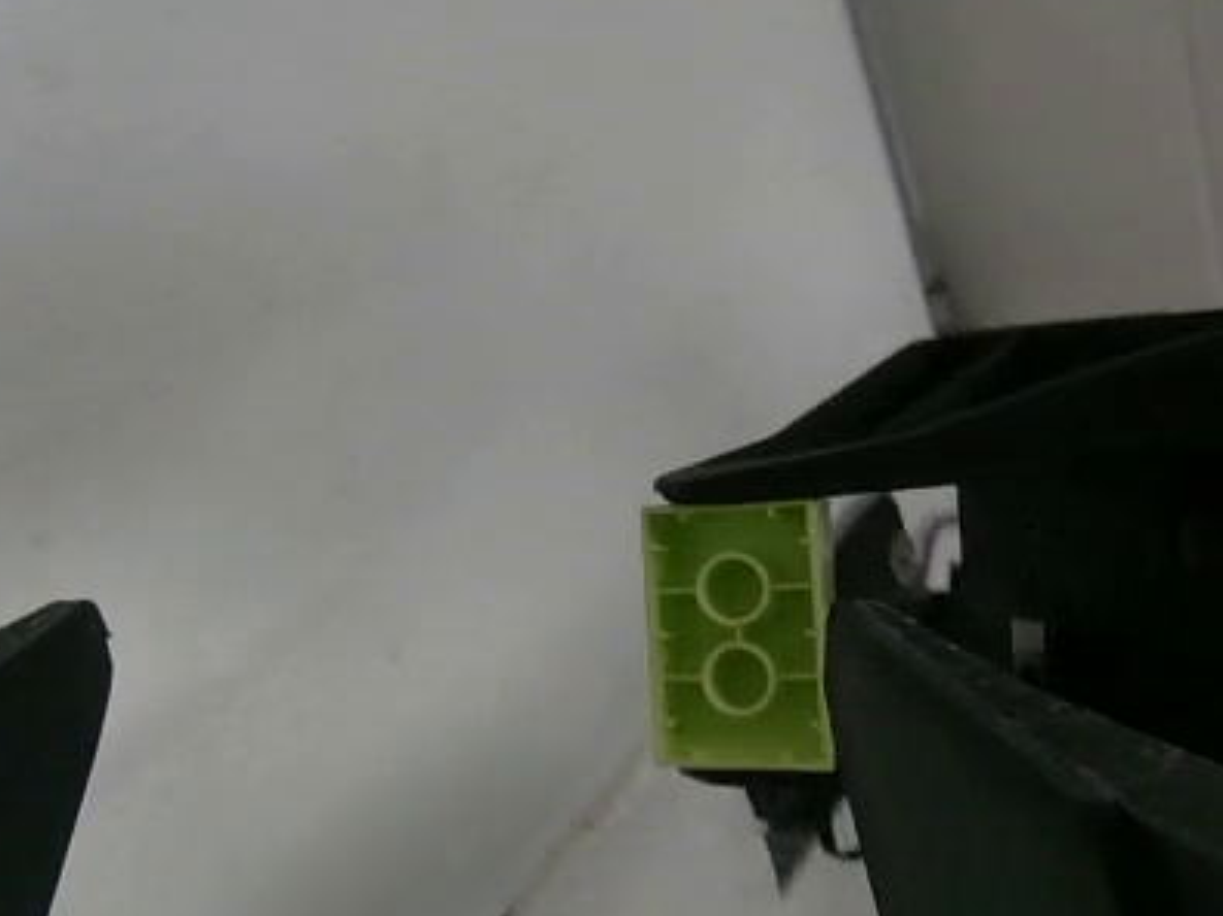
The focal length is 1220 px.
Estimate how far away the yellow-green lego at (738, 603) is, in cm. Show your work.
Real size ≈ 4.6 cm
Endpoints: (737, 506), (741, 769)
Size in the image = sqrt((741 - 737)^2 + (769 - 506)^2) = 263 px
Depth = focal length * real size / size in the image = 1220 * 4.6 / 263 = 21.3 cm
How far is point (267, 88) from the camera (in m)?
0.38
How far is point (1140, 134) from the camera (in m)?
0.68
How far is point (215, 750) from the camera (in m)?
0.36
